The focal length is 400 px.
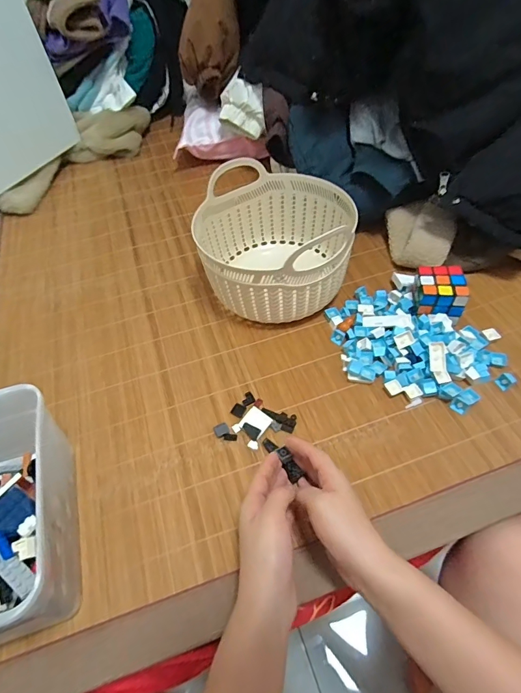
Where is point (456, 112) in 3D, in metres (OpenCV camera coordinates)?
(0.268, -0.321, 0.551)

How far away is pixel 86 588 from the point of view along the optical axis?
16.08 inches

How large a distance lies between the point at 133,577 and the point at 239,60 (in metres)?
0.887

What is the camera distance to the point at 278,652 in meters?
0.319

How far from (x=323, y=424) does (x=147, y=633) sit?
0.280 meters

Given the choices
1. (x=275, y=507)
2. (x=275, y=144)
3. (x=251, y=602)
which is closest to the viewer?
(x=251, y=602)

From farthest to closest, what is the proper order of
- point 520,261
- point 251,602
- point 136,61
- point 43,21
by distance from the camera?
point 136,61 > point 43,21 > point 520,261 > point 251,602

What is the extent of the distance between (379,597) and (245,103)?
82.8 cm

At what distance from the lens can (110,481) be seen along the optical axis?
0.469 meters

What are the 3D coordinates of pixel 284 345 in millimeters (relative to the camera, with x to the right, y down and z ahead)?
(35, -1, 577)

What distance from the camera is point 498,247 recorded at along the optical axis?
0.589m

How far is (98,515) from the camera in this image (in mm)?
447

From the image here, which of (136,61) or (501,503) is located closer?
(501,503)

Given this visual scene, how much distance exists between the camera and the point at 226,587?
0.397 meters

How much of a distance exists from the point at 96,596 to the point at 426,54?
28.54 inches

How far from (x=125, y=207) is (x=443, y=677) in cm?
85.1

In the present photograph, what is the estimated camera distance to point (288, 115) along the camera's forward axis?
69.0 cm

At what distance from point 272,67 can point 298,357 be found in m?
0.540

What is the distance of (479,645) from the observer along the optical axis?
0.296 metres

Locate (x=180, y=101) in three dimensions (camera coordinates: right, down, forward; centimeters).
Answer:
(-20.4, -62.9, 103.2)

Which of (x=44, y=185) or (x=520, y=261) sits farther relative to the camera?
(x=44, y=185)

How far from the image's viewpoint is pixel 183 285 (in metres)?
0.671
